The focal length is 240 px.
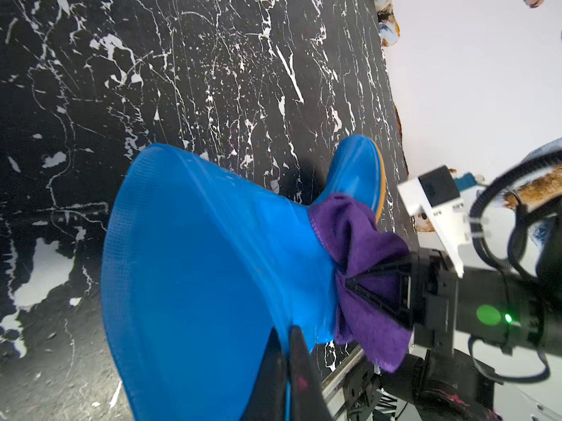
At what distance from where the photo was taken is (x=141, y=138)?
0.687 ft

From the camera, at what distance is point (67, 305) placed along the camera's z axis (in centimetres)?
17.0

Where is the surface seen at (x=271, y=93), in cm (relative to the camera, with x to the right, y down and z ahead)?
(-1.3, -14.7, 31.3)

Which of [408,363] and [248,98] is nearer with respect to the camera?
[248,98]

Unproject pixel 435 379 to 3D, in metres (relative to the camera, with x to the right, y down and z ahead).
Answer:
(0.210, 0.215, 0.319)

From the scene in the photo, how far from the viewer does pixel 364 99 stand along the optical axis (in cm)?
47.6

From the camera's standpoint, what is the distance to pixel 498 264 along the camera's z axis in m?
0.206

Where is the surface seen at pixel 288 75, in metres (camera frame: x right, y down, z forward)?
(0.012, -0.184, 0.339)

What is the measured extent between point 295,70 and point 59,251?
1.112ft

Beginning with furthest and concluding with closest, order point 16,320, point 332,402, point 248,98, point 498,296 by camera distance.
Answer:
point 332,402 → point 248,98 → point 498,296 → point 16,320

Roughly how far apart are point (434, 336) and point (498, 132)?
0.492 meters

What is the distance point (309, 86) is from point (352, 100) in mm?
120

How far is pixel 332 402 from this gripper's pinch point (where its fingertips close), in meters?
0.313

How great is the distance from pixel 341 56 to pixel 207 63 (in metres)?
0.291

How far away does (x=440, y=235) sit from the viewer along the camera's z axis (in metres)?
0.217

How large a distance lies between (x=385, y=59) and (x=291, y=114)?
0.450 m

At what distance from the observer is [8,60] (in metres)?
0.163

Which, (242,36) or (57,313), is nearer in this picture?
(57,313)

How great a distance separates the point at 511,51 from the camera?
17.27 inches

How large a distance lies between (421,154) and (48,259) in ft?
2.232

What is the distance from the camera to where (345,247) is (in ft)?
0.832

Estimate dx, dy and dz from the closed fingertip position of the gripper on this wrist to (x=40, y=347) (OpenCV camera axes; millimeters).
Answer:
(-160, 36, 63)

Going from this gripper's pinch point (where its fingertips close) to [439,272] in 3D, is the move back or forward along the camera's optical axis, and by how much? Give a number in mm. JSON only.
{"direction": "forward", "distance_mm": 103}

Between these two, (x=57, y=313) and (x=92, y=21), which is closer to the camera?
(x=57, y=313)

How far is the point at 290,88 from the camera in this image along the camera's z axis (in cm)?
33.7

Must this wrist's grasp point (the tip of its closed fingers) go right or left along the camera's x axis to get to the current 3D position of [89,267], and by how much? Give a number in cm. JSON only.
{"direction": "left", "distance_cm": 14.4}

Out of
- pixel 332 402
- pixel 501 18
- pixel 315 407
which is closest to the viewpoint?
pixel 315 407
